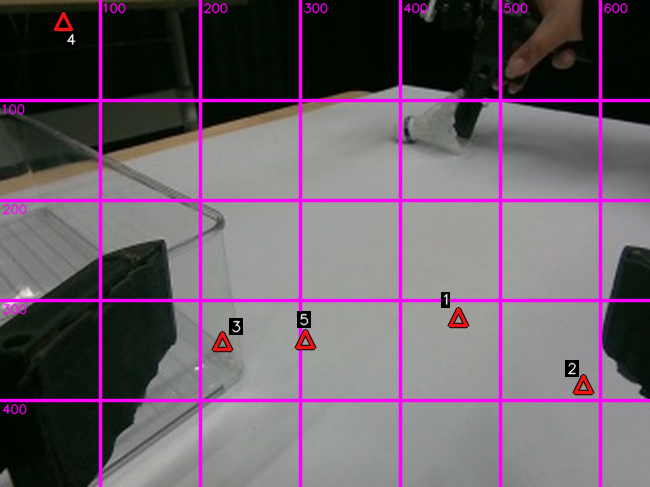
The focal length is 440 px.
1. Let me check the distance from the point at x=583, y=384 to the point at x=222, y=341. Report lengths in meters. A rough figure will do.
Approx. 0.16m
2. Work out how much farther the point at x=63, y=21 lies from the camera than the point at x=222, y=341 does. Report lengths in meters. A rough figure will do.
Approx. 1.29m
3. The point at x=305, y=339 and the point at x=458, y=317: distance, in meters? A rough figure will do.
Approx. 0.08m
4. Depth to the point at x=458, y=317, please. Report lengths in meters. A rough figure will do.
Approx. 0.23m
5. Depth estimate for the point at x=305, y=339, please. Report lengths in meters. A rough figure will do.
Approx. 0.22m
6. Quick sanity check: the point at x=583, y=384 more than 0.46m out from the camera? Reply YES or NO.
NO
